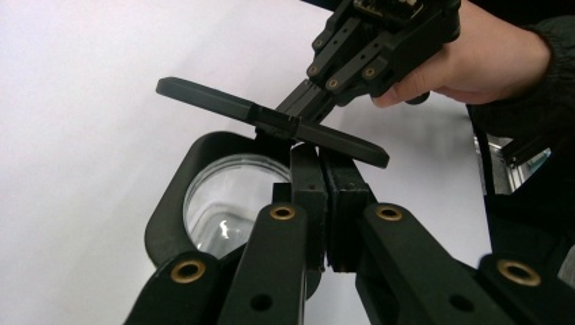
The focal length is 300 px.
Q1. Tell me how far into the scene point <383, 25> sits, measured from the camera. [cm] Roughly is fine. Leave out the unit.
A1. 18

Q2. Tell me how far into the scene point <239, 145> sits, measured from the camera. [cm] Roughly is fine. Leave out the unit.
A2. 14

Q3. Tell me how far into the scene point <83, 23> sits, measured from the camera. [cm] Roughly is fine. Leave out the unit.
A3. 29

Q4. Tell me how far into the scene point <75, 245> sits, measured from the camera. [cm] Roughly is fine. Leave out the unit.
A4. 18

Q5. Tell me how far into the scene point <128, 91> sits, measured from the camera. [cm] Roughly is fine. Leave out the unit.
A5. 25

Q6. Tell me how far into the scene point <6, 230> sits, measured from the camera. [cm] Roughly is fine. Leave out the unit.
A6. 18

